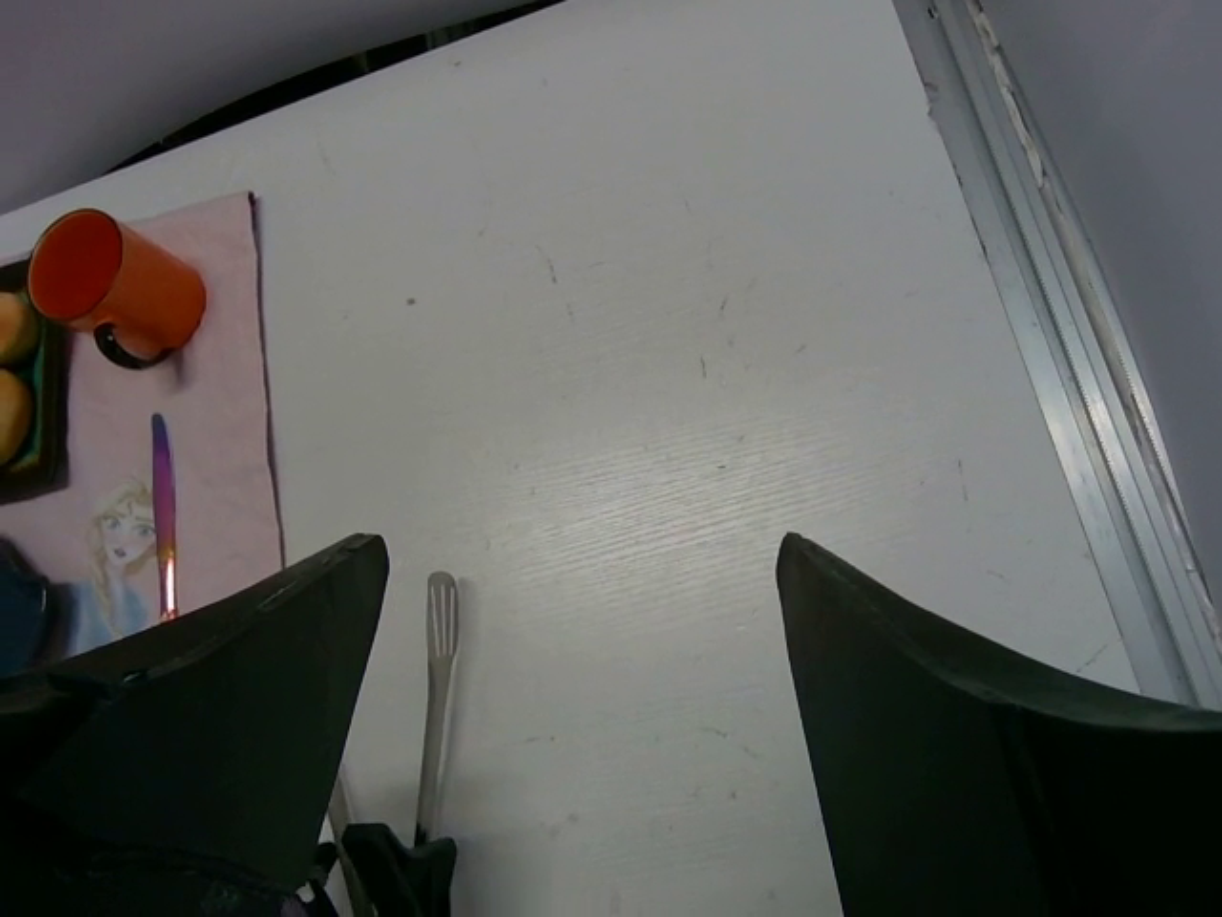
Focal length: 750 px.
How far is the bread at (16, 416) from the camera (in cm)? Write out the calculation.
Real size ≈ 6.2 cm
Edges: (16, 377), (16, 453)
Apparent size = 453 − 377 = 76 px
Depth = focal length × real size / apparent size = 750 × 6.2 / 76 = 61.2 cm
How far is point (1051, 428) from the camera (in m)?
0.442
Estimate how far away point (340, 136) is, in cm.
61.3
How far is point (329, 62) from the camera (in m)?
0.638
